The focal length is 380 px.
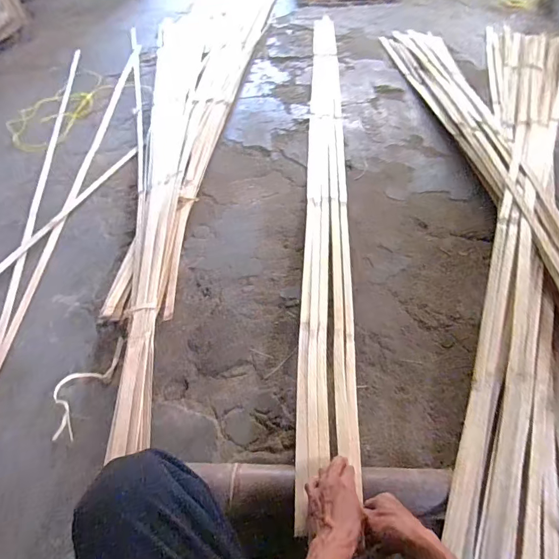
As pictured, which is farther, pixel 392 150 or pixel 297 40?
pixel 297 40

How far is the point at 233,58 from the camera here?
1.460 meters

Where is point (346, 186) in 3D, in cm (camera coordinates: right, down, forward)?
(17.8, -24.9, 102.8)

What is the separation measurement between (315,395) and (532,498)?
0.357 m

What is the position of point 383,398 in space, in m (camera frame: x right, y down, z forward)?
(0.190, 0.216, 0.699)

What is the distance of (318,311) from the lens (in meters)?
0.781

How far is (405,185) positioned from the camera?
3.336 feet

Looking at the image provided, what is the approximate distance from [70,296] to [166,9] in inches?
61.78

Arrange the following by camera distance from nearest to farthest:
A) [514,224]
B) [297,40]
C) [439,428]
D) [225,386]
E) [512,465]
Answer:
[512,465]
[439,428]
[225,386]
[514,224]
[297,40]

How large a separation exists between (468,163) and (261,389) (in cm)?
80.4

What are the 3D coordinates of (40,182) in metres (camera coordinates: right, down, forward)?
(-0.676, -0.274, 1.086)

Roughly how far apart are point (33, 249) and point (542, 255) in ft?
3.792

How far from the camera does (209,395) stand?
729 millimetres

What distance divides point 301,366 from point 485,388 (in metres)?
0.314

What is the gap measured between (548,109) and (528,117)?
0.072 meters

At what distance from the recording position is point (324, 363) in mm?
703

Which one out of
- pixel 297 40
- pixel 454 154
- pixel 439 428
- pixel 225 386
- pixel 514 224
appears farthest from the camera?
pixel 297 40

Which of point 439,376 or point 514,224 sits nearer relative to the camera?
point 439,376

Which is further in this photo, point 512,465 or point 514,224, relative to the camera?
point 514,224

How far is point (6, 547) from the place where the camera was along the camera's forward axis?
593 mm

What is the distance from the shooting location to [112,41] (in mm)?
1617

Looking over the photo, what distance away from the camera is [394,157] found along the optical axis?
1.096 metres

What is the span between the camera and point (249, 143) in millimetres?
1180
